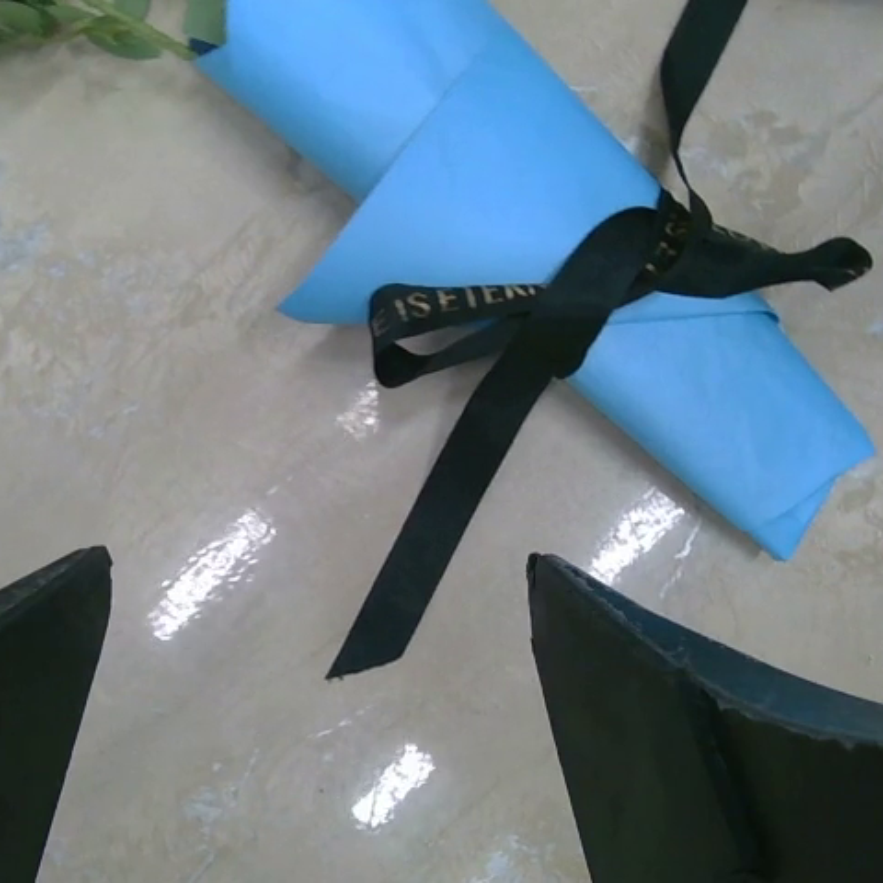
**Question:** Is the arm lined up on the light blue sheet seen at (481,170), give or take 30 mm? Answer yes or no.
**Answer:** no

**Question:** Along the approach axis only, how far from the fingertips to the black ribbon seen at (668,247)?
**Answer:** ~14.9 cm

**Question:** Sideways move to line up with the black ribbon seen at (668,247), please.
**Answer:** right by 12.5 cm

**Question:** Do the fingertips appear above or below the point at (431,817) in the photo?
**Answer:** above

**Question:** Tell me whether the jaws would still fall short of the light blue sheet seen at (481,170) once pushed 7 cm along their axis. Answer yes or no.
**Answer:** yes

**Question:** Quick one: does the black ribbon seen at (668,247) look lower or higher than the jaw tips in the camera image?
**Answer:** higher

